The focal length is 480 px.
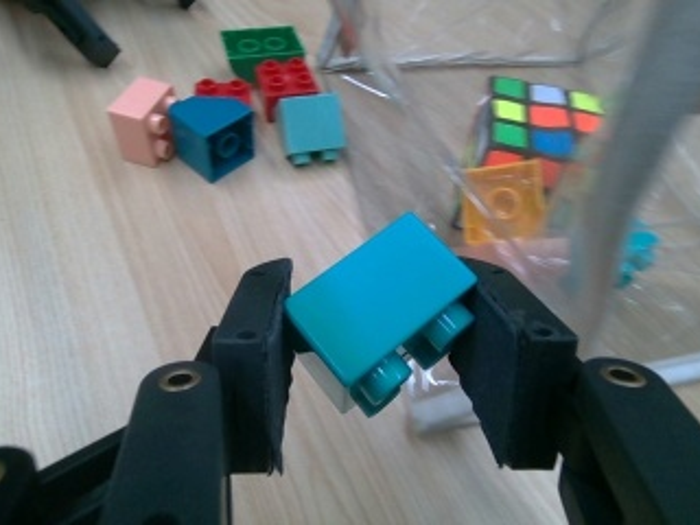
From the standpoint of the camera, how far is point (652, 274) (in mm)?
249

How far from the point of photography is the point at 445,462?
0.181m

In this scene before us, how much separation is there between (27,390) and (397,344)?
0.163 meters

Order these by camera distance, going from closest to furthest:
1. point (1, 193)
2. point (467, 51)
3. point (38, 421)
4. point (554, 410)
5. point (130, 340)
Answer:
point (554, 410)
point (38, 421)
point (130, 340)
point (1, 193)
point (467, 51)

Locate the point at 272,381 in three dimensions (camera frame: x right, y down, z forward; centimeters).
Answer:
(-1.2, 1.9, 7.5)

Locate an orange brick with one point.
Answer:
(502,200)

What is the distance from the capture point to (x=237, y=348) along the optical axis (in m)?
0.071

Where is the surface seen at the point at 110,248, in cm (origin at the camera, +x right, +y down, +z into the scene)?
(-11.1, -0.7, 21.7)

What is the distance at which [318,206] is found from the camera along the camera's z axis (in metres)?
0.248

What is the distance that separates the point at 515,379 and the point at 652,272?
0.220 meters

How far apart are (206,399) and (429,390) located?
0.146m

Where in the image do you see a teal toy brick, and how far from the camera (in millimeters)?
(375, 300), 88 millimeters

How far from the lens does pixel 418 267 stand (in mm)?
90

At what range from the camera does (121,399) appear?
0.587 feet

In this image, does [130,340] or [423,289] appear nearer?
[423,289]

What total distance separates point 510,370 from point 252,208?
188 millimetres

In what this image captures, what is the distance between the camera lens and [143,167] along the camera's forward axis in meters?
0.249

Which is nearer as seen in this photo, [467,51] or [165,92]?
[165,92]

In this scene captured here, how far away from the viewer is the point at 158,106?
234 millimetres
